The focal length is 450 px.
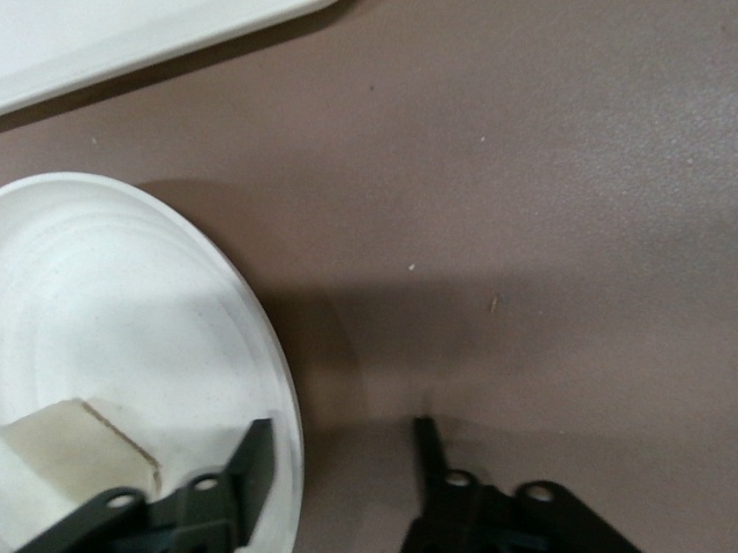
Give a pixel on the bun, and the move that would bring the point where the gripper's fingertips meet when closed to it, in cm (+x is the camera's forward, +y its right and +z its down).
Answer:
(69,451), offset (1.3, -11.0, 0.9)

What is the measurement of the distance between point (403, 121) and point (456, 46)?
0.091 ft

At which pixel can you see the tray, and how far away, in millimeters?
(117, 35), 167 millimeters

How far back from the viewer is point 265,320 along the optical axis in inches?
6.52

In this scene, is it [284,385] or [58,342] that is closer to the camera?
[284,385]

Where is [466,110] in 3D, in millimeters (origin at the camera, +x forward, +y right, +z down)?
(141, 30, -53)

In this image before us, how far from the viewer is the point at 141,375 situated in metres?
0.187

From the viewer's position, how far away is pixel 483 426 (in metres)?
0.149

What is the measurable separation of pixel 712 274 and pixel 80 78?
0.229 meters

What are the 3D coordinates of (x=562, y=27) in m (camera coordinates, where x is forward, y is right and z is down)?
(0.130, 0.056, -0.074)

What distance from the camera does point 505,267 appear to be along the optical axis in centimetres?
14.2

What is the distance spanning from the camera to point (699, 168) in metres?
0.123

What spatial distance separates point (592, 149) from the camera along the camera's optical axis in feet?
0.430

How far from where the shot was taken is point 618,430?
13.6 cm

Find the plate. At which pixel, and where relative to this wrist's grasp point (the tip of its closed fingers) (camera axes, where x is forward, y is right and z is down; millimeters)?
(117,300), offset (23, -97, -51)

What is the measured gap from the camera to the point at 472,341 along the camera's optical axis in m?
0.148

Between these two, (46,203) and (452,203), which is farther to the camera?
(46,203)

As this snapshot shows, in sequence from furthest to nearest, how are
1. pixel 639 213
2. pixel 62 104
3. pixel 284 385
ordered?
pixel 62 104, pixel 284 385, pixel 639 213

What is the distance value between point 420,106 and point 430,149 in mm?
14

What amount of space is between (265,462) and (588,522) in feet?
0.318
